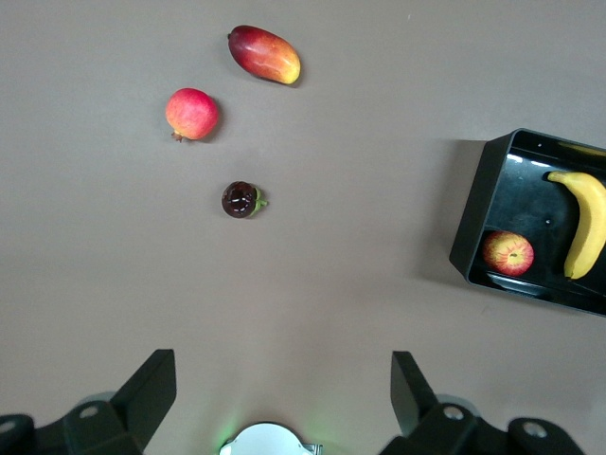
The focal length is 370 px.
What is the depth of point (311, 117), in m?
0.624
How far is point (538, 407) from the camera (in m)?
0.705
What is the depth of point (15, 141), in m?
0.642
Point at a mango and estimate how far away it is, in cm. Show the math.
Location: (263, 53)
Opposite edges: (228, 40), (301, 70)
Size in the image = sqrt((301 - 228)^2 + (70 - 40)^2) = 79 px
Real size: about 12.2 cm
Distance from the camera = focal length * real size / size in the image = 370 * 12.2 / 79 = 57.1 cm
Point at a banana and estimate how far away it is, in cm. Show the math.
Location: (586, 223)
Opposite edges: (574, 171), (591, 268)
Size in the image = sqrt((591 - 574)^2 + (268 - 171)^2) = 98 px
Real size: about 16.4 cm
Distance from the camera = focal length * real size / size in the image = 370 * 16.4 / 98 = 61.9 cm
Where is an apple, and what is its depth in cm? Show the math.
Location: (508, 252)
Opposite edges: (484, 243), (532, 263)
Size in the image = sqrt((532 - 484)^2 + (263 - 243)^2) = 52 px
Real size: about 8.1 cm
Distance from the camera = focal length * real size / size in the image = 370 * 8.1 / 52 = 57.6 cm
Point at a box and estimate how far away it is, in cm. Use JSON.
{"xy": [478, 218], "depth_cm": 56.8}
